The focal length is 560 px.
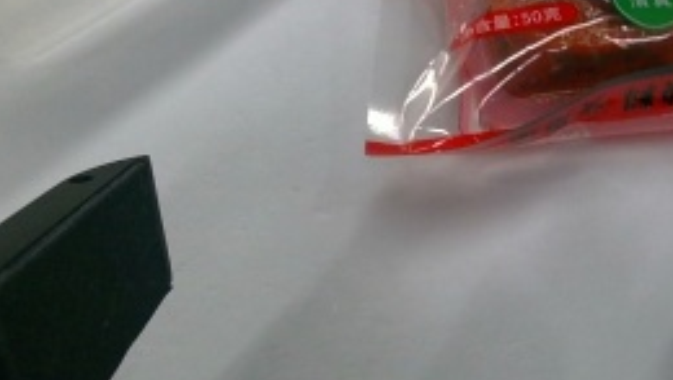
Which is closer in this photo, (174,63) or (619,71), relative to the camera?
(619,71)

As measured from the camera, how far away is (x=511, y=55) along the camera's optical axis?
0.134m

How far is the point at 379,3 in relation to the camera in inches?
6.80

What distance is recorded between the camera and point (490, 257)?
13.0 cm

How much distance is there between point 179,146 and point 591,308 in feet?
0.373

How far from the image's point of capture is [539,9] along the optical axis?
133mm

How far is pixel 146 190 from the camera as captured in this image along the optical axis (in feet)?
0.291

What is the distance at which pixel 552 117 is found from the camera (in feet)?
0.420

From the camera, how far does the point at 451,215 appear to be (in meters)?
0.137

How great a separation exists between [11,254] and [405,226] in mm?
89

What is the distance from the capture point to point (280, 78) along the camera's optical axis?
0.544ft

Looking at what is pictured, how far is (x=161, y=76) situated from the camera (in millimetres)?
173

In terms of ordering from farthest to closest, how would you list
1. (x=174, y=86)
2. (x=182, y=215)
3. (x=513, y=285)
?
(x=174, y=86)
(x=182, y=215)
(x=513, y=285)

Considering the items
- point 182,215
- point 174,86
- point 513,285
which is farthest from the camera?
point 174,86

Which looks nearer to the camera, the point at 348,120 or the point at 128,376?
the point at 128,376

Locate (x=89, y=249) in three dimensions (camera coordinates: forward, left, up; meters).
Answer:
(0.076, 0.032, -0.008)

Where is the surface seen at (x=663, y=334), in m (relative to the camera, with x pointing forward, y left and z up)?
(0.115, -0.072, -0.032)

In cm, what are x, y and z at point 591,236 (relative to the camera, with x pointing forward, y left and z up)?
(12.9, -6.1, -1.1)

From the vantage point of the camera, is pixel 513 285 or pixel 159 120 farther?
pixel 159 120

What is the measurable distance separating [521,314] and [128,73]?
0.433 feet

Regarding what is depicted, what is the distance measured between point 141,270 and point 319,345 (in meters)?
0.052

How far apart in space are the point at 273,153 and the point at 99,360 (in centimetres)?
8.4

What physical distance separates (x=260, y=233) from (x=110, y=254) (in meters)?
0.063
